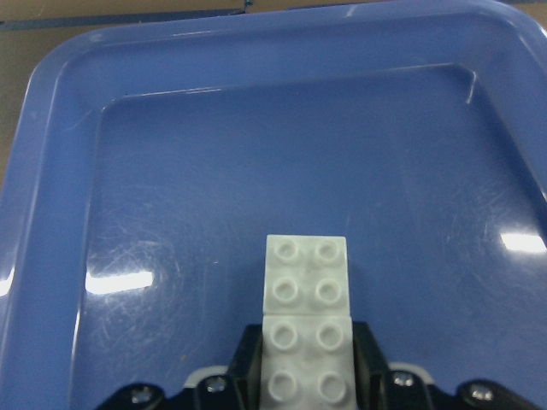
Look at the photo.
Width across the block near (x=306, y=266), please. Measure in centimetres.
3.1 centimetres
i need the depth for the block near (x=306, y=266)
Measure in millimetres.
152 millimetres
